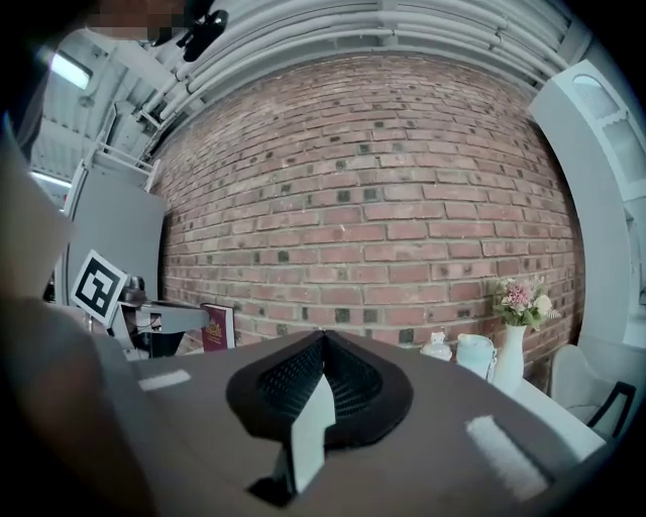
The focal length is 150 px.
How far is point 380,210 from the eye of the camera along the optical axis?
0.413 m

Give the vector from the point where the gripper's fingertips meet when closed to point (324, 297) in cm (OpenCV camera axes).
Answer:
(0.5, 6.7, 31.9)

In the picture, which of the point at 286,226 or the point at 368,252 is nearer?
the point at 368,252

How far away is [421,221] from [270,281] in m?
0.492

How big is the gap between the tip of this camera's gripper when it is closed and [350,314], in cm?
32.6

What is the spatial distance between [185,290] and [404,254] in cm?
94.0

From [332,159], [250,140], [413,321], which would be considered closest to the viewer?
[413,321]

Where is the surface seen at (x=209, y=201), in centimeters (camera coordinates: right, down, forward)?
(-54.8, -25.6, 59.5)

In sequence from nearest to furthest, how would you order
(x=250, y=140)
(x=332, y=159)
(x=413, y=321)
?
(x=413, y=321) < (x=332, y=159) < (x=250, y=140)

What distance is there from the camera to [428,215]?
37.8cm

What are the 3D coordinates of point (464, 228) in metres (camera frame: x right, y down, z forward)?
(0.405, -0.078, 0.348)

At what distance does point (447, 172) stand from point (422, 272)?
336 mm

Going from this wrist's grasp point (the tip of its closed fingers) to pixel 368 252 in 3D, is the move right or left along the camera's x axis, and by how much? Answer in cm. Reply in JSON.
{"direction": "right", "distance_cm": 12.7}

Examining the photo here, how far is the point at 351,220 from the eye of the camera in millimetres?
430

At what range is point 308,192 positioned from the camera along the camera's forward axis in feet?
1.551

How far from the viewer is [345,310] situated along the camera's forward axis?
40.8cm

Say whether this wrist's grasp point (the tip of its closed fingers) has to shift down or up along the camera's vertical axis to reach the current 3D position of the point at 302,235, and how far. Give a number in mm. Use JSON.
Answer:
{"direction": "up", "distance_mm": 114}

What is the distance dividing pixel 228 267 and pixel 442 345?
2.288ft

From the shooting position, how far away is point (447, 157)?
1.224 ft

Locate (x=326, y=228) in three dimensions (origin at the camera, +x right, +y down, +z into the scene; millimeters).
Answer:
(3, -79, 445)

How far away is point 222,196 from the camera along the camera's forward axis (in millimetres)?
574

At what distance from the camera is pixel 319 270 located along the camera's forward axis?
1.434 feet

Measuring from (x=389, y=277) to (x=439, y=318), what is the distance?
0.188 meters

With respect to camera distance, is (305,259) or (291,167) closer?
(305,259)

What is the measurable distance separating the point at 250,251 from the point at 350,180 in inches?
16.17

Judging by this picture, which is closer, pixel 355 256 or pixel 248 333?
pixel 355 256

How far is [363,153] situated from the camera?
0.441 meters
